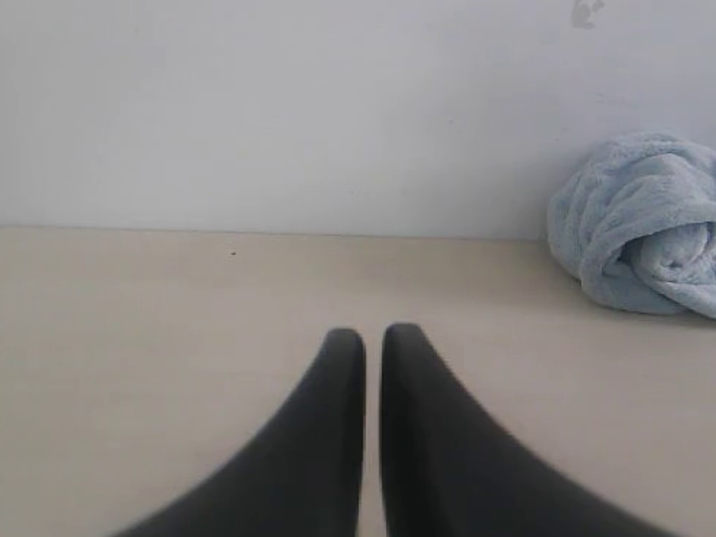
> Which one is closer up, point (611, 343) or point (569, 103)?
point (611, 343)
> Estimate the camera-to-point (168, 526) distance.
6.2 centimetres
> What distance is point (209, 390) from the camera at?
46.5 centimetres
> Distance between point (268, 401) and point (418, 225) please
29.9 centimetres
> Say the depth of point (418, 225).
70.3 centimetres
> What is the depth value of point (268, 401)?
45.9 centimetres
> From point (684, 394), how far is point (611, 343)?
6.7 centimetres
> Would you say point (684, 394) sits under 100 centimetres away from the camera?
yes
